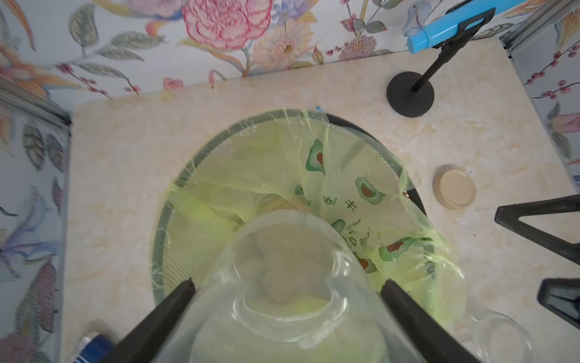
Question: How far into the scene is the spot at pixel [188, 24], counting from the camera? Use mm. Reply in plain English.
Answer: The range from the camera to the spot at pixel [188, 24] is 359 mm.

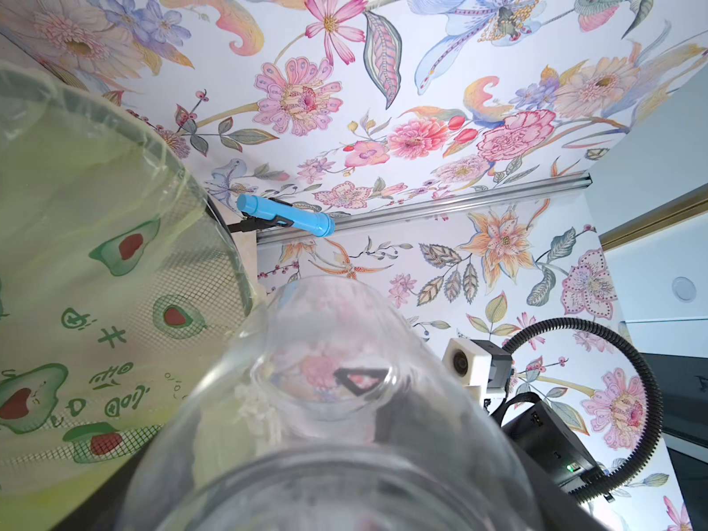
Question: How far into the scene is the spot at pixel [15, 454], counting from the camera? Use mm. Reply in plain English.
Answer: The range from the camera to the spot at pixel [15, 454] is 203 mm.

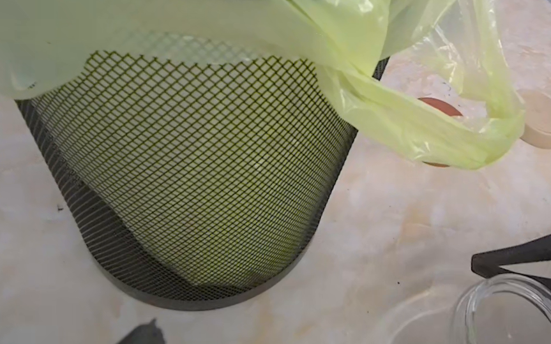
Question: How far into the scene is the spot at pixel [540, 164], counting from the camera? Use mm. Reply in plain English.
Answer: The range from the camera to the spot at pixel [540, 164] is 455 mm.

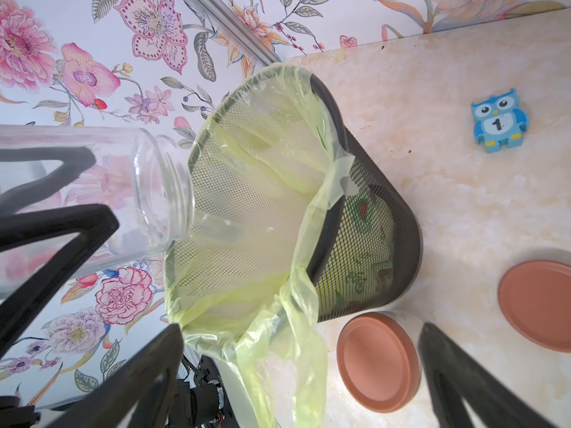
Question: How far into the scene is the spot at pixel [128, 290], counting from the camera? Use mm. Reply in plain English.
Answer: The range from the camera to the spot at pixel [128, 290] is 686 mm.

